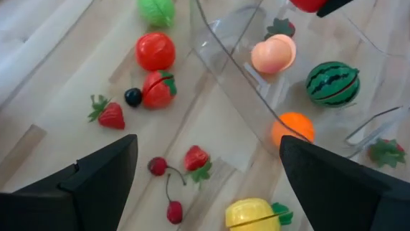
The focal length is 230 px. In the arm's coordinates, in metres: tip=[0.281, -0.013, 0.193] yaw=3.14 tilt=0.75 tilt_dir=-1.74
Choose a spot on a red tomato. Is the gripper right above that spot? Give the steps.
Red tomato: at (154, 50)
Going straight down, the gripper lands at: (173, 178)
Gap right in the image ≈ -0.031 m
Gap up in the image ≈ 0.153 m
Image right, in the arm's axes = (cos(yaw), sin(yaw)) = (cos(3.14), sin(3.14)) = (-1.000, 0.002)
Image up, in the arm's axes = (-sin(yaw), cos(yaw)) = (-0.002, -1.000)
Move = gap right × image right + gap up × image up = -0.031 × (-1.000, 0.002) + 0.153 × (-0.002, -1.000) = (0.031, -0.153) m
Target = tip + move = (0.281, -0.013) + (0.031, -0.153) = (0.312, -0.166) m
Length of the move = √(0.031² + (-0.153)²) = 0.156 m
Lined up (within 0.02 m)? 0.156 ≥ 0.02, so no
